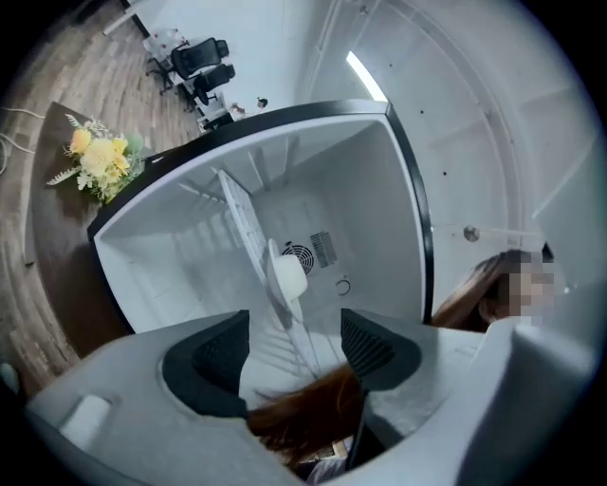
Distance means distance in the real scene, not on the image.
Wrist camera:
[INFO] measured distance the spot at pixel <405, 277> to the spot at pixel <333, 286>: 20.5 centimetres.
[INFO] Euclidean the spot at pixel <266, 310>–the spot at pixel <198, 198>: 30.9 centimetres.
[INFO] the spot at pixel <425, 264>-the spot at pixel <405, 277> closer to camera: The spot at pixel <425, 264>.
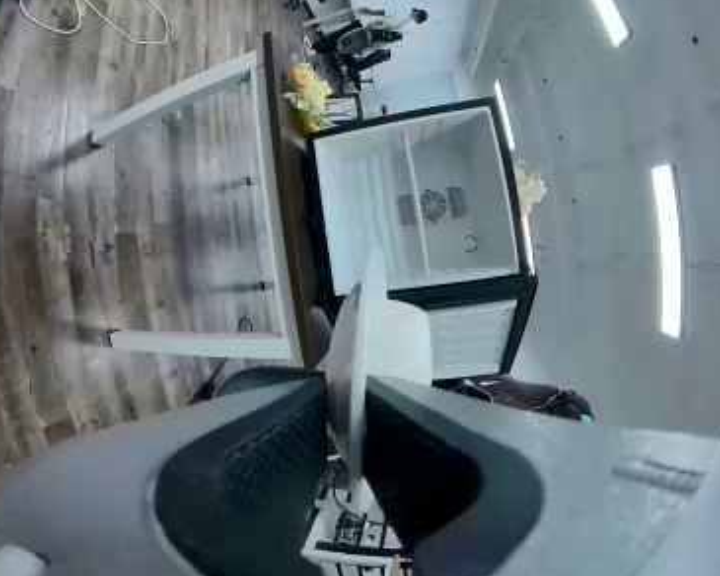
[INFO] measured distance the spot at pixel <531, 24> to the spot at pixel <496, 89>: 139.1 centimetres.
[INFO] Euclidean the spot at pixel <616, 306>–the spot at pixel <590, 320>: 66.4 centimetres.
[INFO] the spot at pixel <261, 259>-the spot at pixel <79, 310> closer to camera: The spot at pixel <79, 310>.
